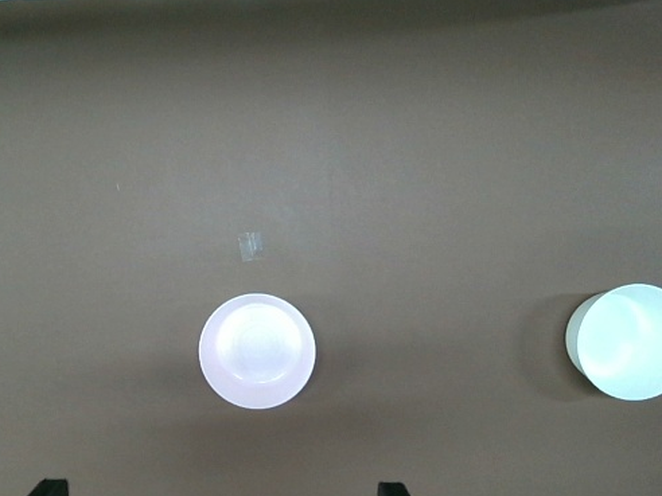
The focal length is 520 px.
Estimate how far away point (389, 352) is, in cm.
57.2
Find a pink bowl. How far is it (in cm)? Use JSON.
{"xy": [257, 352], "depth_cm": 57.5}
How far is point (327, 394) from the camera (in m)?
0.577
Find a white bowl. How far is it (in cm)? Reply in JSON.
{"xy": [629, 342], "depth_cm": 55.7}
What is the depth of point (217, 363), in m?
0.567
